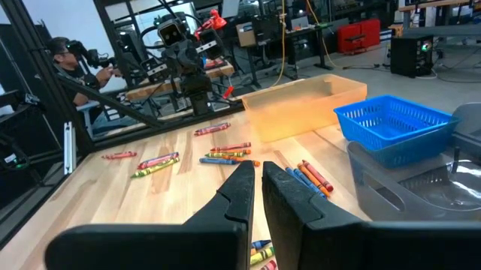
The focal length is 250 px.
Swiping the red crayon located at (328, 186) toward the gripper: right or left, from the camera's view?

left

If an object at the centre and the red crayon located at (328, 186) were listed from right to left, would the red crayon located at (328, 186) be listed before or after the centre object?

before

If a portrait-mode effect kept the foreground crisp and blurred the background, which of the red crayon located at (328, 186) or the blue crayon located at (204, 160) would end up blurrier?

the blue crayon

